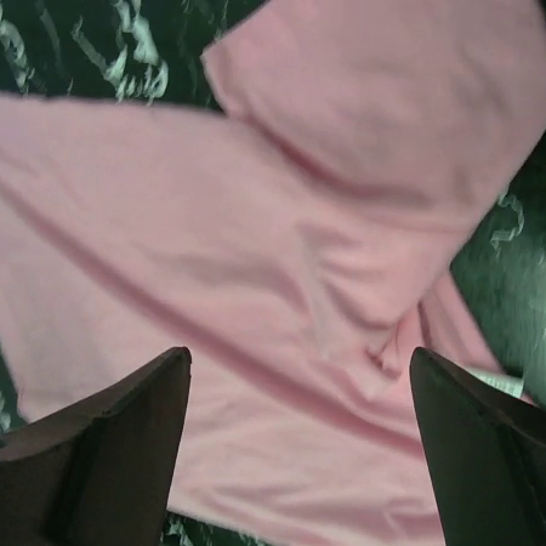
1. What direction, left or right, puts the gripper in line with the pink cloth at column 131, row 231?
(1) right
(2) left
2
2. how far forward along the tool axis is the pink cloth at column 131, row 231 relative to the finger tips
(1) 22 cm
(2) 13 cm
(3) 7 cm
1
